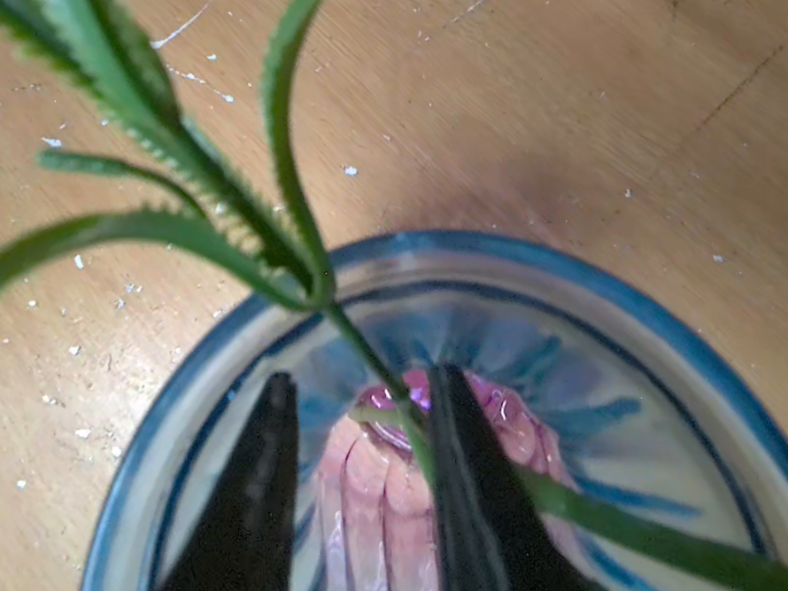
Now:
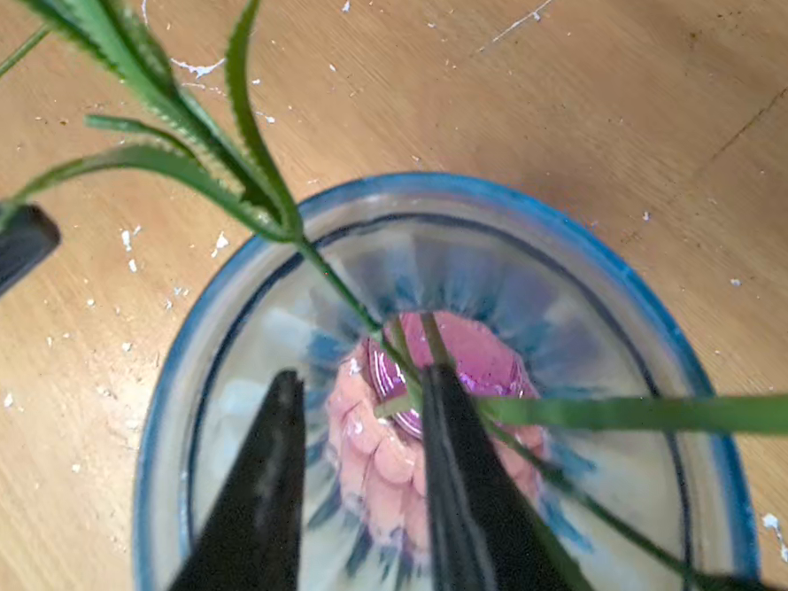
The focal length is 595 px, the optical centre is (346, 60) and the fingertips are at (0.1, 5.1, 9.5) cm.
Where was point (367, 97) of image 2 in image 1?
[334, 73]
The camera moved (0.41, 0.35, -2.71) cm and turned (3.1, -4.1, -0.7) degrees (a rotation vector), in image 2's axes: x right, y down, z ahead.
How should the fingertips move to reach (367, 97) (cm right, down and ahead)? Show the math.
Same point in image 1: (334, 73)
Lens distortion: small
Corrected for the turn = (334, 73) rotated by (-3.1, 4.1, 0.7) degrees = (376, 105)
Disparity in x = 376 - 367 = 9 px, too small to triangulate
Estimated depth ≈ 34.9 cm
Right of the camera ≈ 1.2 cm
Down from the camera ≈ 2.0 cm
From the fingertips = (right, down, depth) - fingertips = (1.2, 2.0, 34.9) - (0.1, 5.1, 9.5) = (1.1, -3.1, 25.4) cm
If I closed now, would that point be between the fingertips? no
